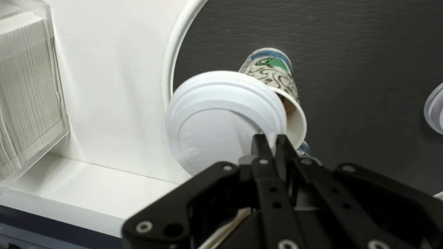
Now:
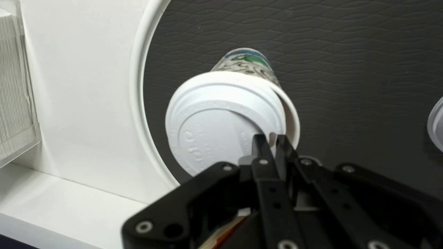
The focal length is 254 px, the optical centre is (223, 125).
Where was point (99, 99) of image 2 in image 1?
[129, 93]
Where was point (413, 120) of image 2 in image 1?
[411, 106]
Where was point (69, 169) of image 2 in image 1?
[97, 156]
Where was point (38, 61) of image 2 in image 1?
[68, 60]
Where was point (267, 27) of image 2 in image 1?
[289, 31]
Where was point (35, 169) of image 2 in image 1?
[64, 156]
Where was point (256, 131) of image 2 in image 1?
moved
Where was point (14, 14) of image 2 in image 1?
[44, 18]
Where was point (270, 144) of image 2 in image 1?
moved
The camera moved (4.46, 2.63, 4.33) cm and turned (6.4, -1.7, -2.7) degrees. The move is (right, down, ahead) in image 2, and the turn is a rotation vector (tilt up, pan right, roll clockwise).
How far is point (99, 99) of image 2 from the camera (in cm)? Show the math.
Match in image 1: (129, 93)
Lens distortion: small
Corrected for the turn = (129, 93) rotated by (-6.4, 1.7, 2.7) degrees = (139, 118)
Parallax in x = 139 − 99 = 40 px
Pixels from centre = 139 − 223 = -84 px
Depth = (focal length × move right − pixels from centre × move ahead) ÷ parallax = (254 × 4.46 − (-84) × 4.33) ÷ 40 = (1132.84 − (-363.72)) ÷ 40 = 1496.56 ÷ 40 = 37.4 cm
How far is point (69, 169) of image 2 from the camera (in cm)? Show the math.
Match in image 1: (97, 156)
Lens distortion: small
Corrected for the turn = (97, 156) rotated by (-6.4, 1.7, 2.7) degrees = (102, 179)
Parallax in x = 102 − 69 = 33 px
Pixels from centre = 102 − 223 = -121 px
Depth = (focal length × move right − pixels from centre × move ahead) ÷ parallax = (254 × 4.46 − (-121) × 4.33) ÷ 33 = (1132.84 − (-523.93)) ÷ 33 = 1656.77 ÷ 33 = 50.2 cm
